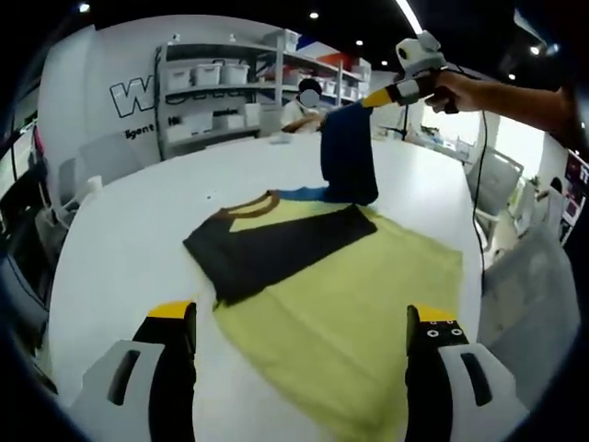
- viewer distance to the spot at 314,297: 0.224 m
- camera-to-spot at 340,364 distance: 0.152 m
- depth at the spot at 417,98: 0.217 m
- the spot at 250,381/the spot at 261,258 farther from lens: The spot at 261,258
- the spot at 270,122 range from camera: 1.845 m
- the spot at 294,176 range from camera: 0.569 m
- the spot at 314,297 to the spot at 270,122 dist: 1.992 m
